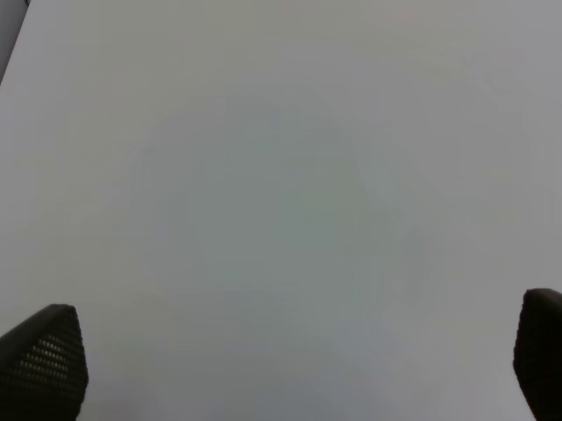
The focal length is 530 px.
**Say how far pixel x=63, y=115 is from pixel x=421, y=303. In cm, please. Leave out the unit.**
34.0

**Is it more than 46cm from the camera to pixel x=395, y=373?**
Nope.

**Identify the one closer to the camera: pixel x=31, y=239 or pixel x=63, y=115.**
pixel x=31, y=239

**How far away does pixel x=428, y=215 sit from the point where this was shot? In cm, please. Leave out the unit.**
41.5

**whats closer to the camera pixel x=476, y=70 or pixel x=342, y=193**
pixel x=342, y=193

